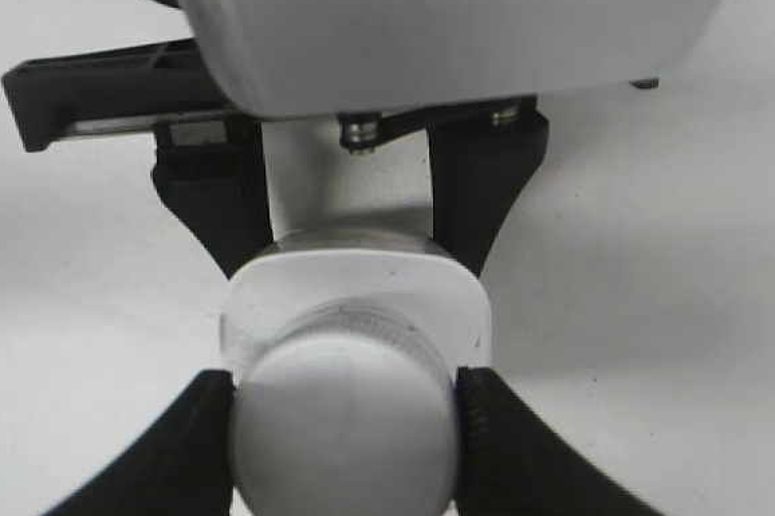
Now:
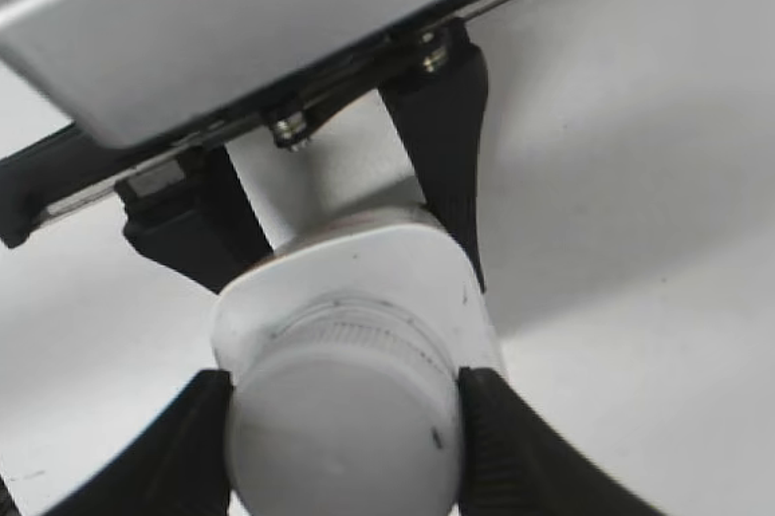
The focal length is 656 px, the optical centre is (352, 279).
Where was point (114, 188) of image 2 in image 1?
[152, 127]
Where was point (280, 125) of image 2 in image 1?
[353, 127]
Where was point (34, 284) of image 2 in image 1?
[1, 188]
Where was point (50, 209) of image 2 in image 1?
[79, 126]
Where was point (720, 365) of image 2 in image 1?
[633, 469]
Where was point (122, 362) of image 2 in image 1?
[67, 294]
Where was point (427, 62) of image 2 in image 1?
[495, 115]
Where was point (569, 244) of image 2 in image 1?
[538, 319]
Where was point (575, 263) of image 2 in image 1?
[539, 338]
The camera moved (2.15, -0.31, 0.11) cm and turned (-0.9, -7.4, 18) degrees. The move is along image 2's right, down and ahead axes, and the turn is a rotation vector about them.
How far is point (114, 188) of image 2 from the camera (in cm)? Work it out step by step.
Same point in image 1: (152, 127)
Lens distortion: small
Corrected for the turn = (152, 127) rotated by (0.9, 7.4, -18) degrees = (203, 176)
Parallax in x = 203 − 114 = 89 px
Pixels from centre = 203 − 352 = -149 px
Depth = (focal length × move right − pixels from centre × move ahead) ÷ parallax = (656 × 2.15 − (-149) × 0.11) ÷ 89 = (1410.4 − (-16.39)) ÷ 89 = 1426.79 ÷ 89 = 16.0 cm
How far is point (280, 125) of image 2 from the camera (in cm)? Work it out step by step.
Same point in image 1: (353, 127)
Lens distortion: small
Corrected for the turn = (353, 127) rotated by (0.9, 7.4, -18) degrees = (388, 110)
Parallax in x = 388 − 280 = 108 px
Pixels from centre = 388 − 352 = 36 px
Depth = (focal length × move right − pixels from centre × move ahead) ÷ parallax = (656 × 2.15 − 36 × 0.11) ÷ 108 = (1410.4 − 3.96) ÷ 108 = 1406.44 ÷ 108 = 13.0 cm
